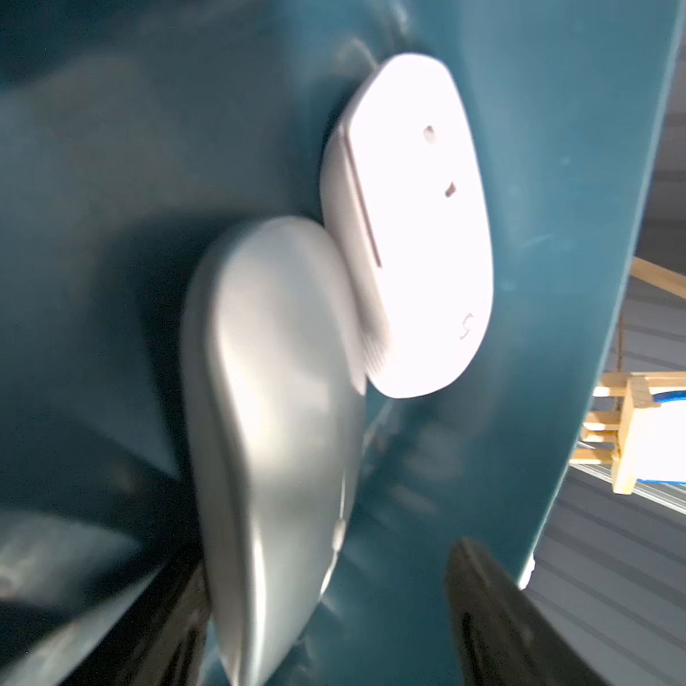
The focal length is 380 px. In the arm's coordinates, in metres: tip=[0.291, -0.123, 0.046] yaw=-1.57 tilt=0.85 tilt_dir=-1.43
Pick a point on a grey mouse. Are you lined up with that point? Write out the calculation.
Grey mouse: at (270, 415)
Spot straight below the gripper: (321, 555)
Gap right in the picture: about -0.011 m
Gap up in the picture: about 0.042 m
Picture right, in the arm's axes = (cos(yaw), sin(yaw)) = (cos(-1.57), sin(-1.57)) = (0.001, -1.000)
Picture up, in the arm's axes = (-sin(yaw), cos(yaw)) = (1.000, 0.001)
Move = gap right * picture right + gap up * picture up = -0.011 * (0.001, -1.000) + 0.042 * (1.000, 0.001) = (0.042, 0.011) m
New position = tip + move = (0.291, -0.123) + (0.042, 0.011) = (0.333, -0.112) m
Length of the move = sqrt(0.042^2 + 0.011^2) = 0.043 m
Lined up (within 0.02 m)? 0.043 >= 0.02, so no
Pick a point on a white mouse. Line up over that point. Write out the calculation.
White mouse: at (419, 236)
Spot straight below the gripper: (321, 555)
Gap right in the picture: about 0.039 m
Gap up in the picture: about 0.070 m
Picture right, in the arm's axes = (cos(yaw), sin(yaw)) = (cos(-1.57), sin(-1.57)) = (0.001, -1.000)
Picture up, in the arm's axes = (-sin(yaw), cos(yaw)) = (1.000, 0.001)
Move = gap right * picture right + gap up * picture up = 0.039 * (0.001, -1.000) + 0.070 * (1.000, 0.001) = (0.070, -0.039) m
New position = tip + move = (0.291, -0.123) + (0.070, -0.039) = (0.361, -0.162) m
Length of the move = sqrt(0.070^2 + (-0.039)^2) = 0.080 m
Lined up before moving (within 0.02 m)? 0.080 >= 0.02, so no
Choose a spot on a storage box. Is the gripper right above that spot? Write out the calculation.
Storage box: at (14, 297)
Spot straight below the gripper: (321, 555)
Gap right in the picture: about -0.041 m
Gap up in the picture: about 0.066 m
Picture right, in the arm's axes = (cos(yaw), sin(yaw)) = (cos(-1.57), sin(-1.57)) = (0.001, -1.000)
Picture up, in the arm's axes = (-sin(yaw), cos(yaw)) = (1.000, 0.001)
Move = gap right * picture right + gap up * picture up = -0.041 * (0.001, -1.000) + 0.066 * (1.000, 0.001) = (0.066, 0.041) m
New position = tip + move = (0.291, -0.123) + (0.066, 0.041) = (0.357, -0.082) m
Length of the move = sqrt(0.066^2 + 0.041^2) = 0.078 m
Lined up (within 0.02 m)? 0.078 >= 0.02, so no
